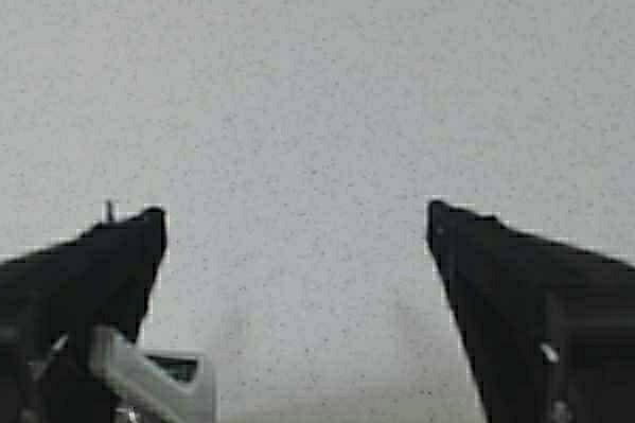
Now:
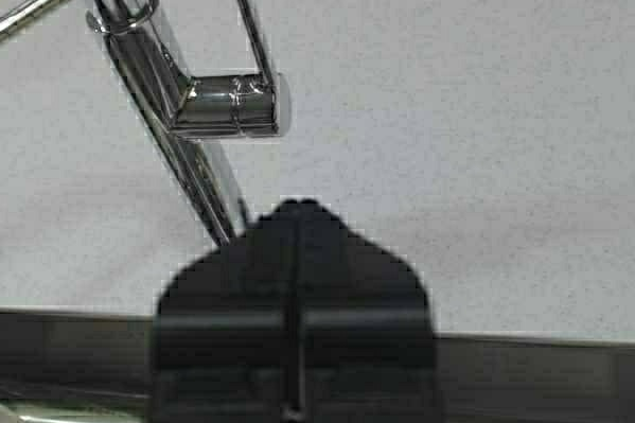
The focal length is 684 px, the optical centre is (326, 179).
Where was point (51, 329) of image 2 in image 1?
out of view
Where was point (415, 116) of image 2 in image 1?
[370, 208]
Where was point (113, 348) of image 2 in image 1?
out of view
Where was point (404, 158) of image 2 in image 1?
[357, 285]
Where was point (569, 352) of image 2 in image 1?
out of view
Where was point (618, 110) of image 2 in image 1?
out of view
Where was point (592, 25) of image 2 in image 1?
[619, 50]
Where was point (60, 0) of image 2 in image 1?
out of view
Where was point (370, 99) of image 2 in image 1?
[303, 177]
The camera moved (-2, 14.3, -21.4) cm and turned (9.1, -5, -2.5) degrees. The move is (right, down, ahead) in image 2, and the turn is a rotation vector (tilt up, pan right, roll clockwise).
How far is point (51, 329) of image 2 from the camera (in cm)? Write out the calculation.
Same point in image 1: out of view, so can't triangulate
Estimated depth: about 57.3 cm
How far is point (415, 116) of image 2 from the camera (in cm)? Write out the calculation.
Same point in image 1: (370, 208)
Lens distortion: small
Corrected for the turn = (370, 208) rotated by (-9.1, 5, 2.5) degrees = (428, 323)
Shift in y = 323 - 116 = 207 px
Pixels from centre = 323 - 179 = 144 px
Depth = (focal length * move down - pixels from centre * move ahead) / shift = (684 * 14.3 - 144 * (-21.4)) / 207 = (9781.2 - (-3081.6)) / 207 = 12862.8 / 207 = 62.1 cm
